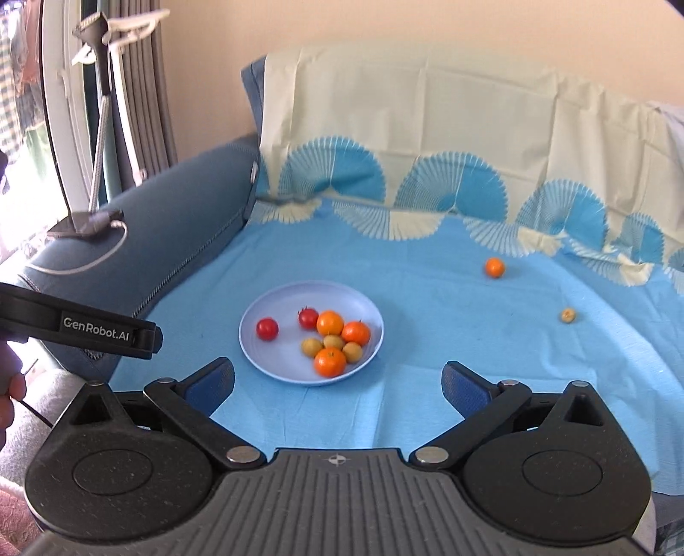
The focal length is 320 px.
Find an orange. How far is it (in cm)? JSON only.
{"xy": [328, 325], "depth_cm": 42.0}
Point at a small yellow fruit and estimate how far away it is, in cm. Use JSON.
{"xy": [352, 350], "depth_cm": 39.2}
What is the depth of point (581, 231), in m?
0.608
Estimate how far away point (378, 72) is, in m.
0.602
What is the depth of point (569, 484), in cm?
3.9
